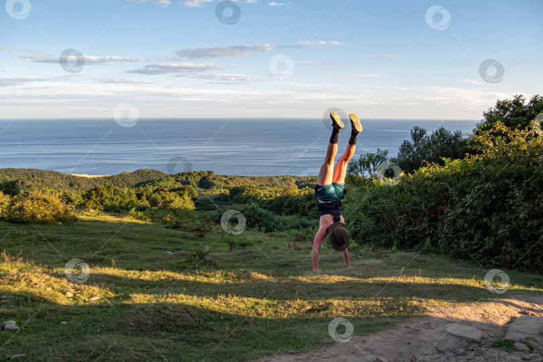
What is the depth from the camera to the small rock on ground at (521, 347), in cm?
531.6
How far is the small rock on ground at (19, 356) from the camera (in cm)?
462.1
